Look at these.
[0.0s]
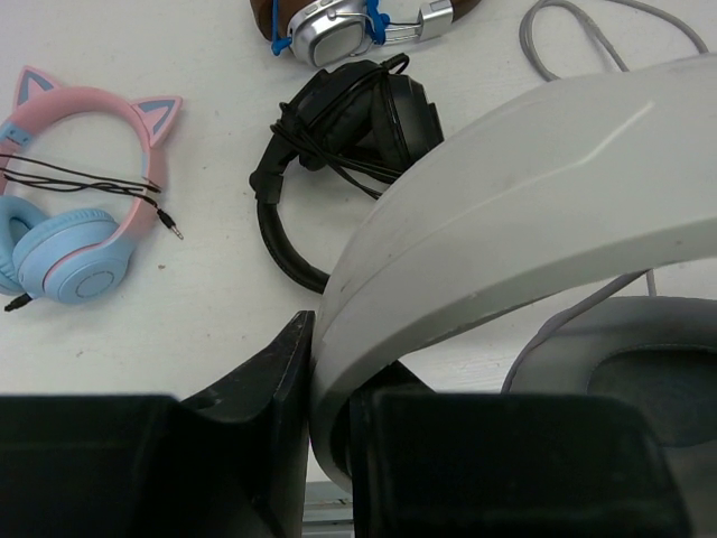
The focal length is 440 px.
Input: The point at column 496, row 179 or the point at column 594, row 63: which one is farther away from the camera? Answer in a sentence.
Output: I think the point at column 594, row 63.
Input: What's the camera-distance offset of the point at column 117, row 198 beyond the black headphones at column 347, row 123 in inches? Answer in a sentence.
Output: The point at column 117, row 198 is farther by 3.9 inches.
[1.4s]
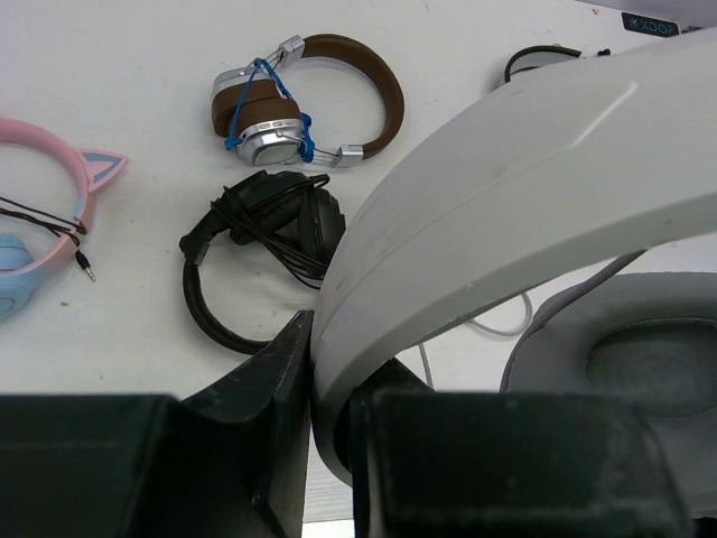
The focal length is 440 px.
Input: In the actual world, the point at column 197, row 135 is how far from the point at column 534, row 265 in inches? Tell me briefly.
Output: ~19.3 inches
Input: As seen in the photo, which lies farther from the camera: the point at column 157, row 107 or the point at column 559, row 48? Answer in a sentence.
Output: The farther one is the point at column 559, row 48.
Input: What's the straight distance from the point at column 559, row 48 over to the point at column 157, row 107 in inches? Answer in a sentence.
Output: It's about 20.5 inches.
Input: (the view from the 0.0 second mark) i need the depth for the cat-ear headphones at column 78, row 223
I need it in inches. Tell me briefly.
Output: Close to 14.1 inches.
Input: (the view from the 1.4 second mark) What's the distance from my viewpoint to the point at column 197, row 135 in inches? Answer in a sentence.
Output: I'd say 19.1 inches.
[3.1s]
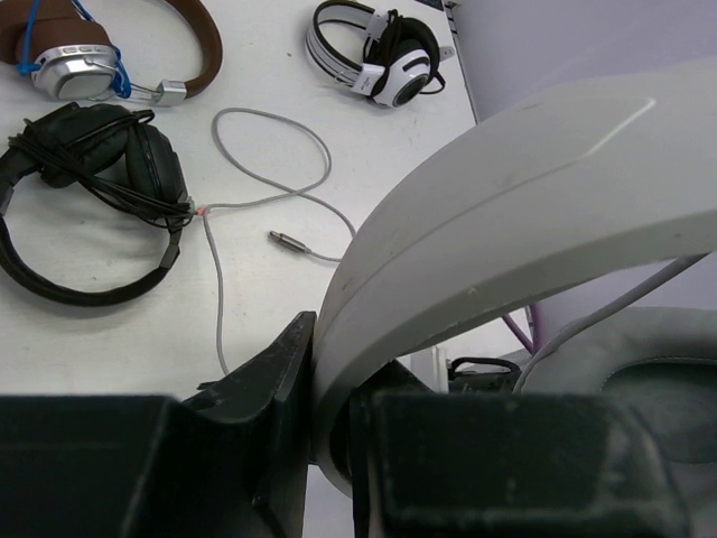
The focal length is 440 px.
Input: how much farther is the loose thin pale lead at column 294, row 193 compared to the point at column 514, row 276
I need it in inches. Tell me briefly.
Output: Roughly 19.6 inches.
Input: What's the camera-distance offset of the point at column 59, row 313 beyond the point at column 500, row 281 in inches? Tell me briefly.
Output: Roughly 12.8 inches farther from the camera.
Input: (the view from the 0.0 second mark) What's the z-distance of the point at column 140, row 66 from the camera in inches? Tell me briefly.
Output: Approximately 16.6 inches.
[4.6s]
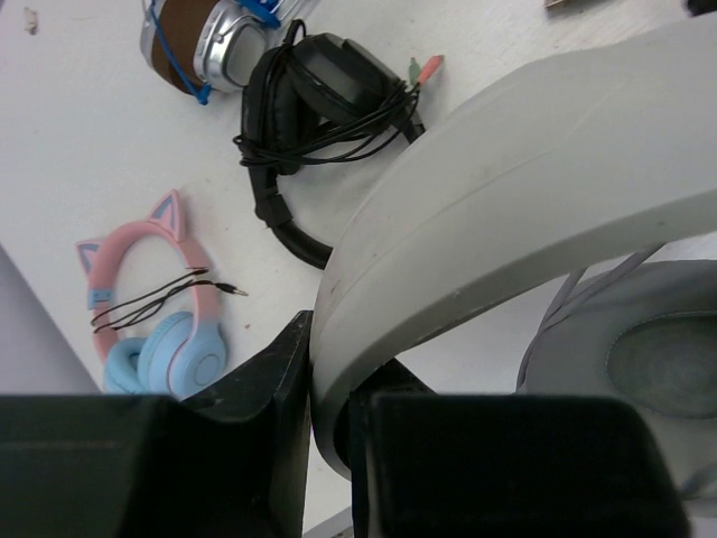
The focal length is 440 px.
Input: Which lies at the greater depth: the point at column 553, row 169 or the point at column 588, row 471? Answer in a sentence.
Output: The point at column 553, row 169 is deeper.
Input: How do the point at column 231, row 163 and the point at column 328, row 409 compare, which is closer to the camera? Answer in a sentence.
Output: The nearer one is the point at column 328, row 409.
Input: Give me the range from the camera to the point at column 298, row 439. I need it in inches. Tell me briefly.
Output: Somewhere near 3.9 inches.
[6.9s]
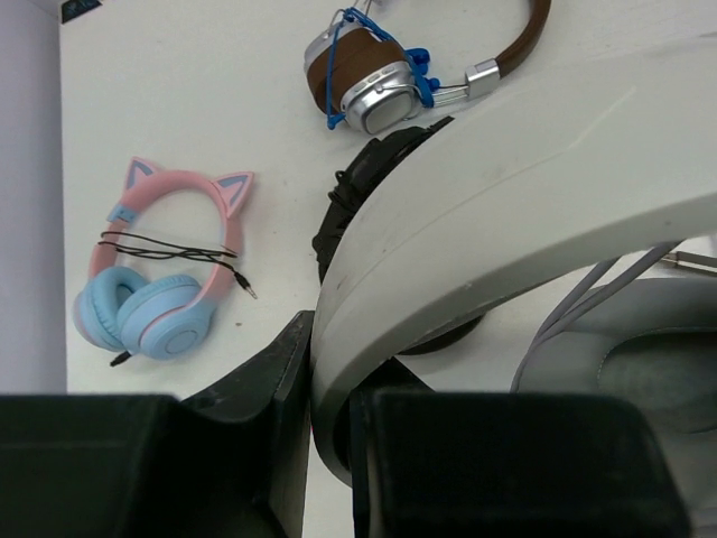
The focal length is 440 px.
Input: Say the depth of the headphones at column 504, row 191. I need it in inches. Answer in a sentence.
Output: It's about 2.7 inches away.
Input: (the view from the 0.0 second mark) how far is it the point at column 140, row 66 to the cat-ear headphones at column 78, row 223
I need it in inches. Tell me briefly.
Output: Somewhere around 6.8 inches.
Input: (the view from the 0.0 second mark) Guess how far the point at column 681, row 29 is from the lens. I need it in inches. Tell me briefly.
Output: Approximately 14.0 inches.
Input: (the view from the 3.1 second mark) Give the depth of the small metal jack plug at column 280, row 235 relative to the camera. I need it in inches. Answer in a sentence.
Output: I'd say 20.8 inches.
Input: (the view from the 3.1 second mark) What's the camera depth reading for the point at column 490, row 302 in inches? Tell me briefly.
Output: Roughly 2.6 inches from the viewpoint.
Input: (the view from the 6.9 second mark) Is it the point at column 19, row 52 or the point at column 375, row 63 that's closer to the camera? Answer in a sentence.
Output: It's the point at column 375, row 63.
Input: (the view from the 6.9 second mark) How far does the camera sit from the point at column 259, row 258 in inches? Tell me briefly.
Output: Around 17.9 inches.
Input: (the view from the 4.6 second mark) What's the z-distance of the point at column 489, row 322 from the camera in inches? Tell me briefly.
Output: Depth: 14.1 inches.
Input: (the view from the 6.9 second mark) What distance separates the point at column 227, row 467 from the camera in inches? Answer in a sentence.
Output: It's about 2.1 inches away.
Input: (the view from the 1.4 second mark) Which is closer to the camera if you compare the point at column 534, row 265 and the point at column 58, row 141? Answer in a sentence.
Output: The point at column 534, row 265 is the nearer one.
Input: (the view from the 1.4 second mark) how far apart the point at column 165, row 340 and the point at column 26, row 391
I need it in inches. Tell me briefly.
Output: Straight line: 4.9 inches.
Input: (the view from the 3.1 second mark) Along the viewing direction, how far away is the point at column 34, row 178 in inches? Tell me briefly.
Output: Looks like 15.7 inches.
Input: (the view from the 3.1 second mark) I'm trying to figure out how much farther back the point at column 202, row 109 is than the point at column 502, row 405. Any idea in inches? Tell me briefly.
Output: Something like 18.8 inches.
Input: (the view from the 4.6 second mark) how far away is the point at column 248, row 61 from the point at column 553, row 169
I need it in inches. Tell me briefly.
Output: Roughly 14.3 inches in a straight line.
